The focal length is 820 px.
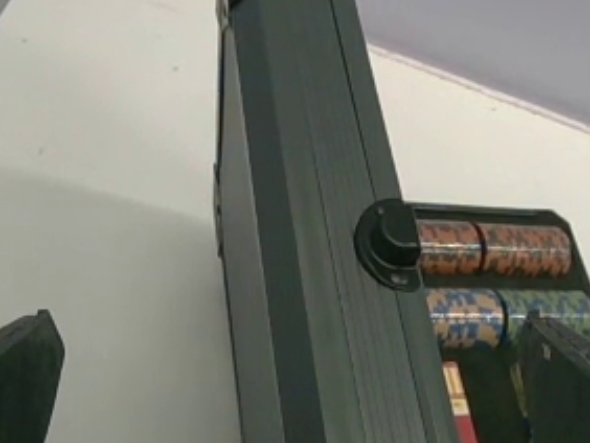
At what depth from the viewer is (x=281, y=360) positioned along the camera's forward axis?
9.47 inches

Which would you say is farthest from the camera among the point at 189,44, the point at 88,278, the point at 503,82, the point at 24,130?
the point at 503,82

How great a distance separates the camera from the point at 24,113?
0.563 m

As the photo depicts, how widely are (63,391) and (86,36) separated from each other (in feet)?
0.936

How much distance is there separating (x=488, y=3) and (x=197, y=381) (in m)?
0.383

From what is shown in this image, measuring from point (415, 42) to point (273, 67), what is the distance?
16.62 inches

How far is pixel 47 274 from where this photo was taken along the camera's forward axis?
0.499 meters

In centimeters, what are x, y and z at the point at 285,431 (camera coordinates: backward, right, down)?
(-22.9, -0.3, 5.9)

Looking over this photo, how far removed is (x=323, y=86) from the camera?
29.6 centimetres

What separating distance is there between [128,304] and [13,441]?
378 millimetres

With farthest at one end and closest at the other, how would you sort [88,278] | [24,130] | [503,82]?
[503,82], [24,130], [88,278]

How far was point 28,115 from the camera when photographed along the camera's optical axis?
0.563m

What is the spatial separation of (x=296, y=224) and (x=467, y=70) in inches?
19.25

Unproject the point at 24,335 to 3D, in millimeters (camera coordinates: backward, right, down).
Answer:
(-136, -45, 19)

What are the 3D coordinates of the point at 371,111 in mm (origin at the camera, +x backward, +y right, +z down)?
(-291, 27, -39)

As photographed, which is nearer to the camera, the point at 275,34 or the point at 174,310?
the point at 275,34

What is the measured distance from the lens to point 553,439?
0.127m

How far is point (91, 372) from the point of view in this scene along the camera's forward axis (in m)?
0.471

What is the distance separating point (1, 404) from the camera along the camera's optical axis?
0.125 meters

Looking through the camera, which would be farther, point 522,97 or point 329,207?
point 522,97

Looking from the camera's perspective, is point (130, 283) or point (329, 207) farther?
point (130, 283)

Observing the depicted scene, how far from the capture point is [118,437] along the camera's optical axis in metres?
0.454

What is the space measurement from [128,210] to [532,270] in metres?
0.269
